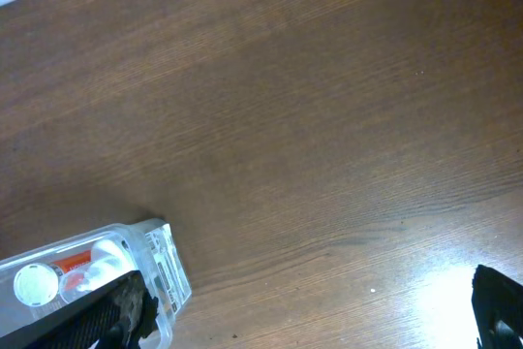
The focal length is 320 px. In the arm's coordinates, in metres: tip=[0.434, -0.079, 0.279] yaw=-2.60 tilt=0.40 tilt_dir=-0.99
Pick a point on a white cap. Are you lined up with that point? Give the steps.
White cap: pixel (36, 280)
Where the gripper would land: (302, 195)
Offset right in the image ≈ -0.212 m
Offset up in the image ≈ -0.057 m
Image right, in the arm's axes = (cos(yaw), sin(yaw)) = (cos(-2.60), sin(-2.60)) = (-0.857, -0.516)
Image up, in the arm's axes = (-sin(yaw), cos(yaw)) = (0.516, -0.857)
Move = offset right × image right + offset up × image up = -0.212 × (-0.857, -0.516) + (-0.057) × (0.516, -0.857) = (0.152, 0.158) m
New position = tip + move = (0.434, -0.079) + (0.152, 0.158) = (0.586, 0.079) m
Distance to move = √(0.152² + 0.158²) = 0.219 m
Lined up (within 0.02 m)? 0.219 ≥ 0.02, so no
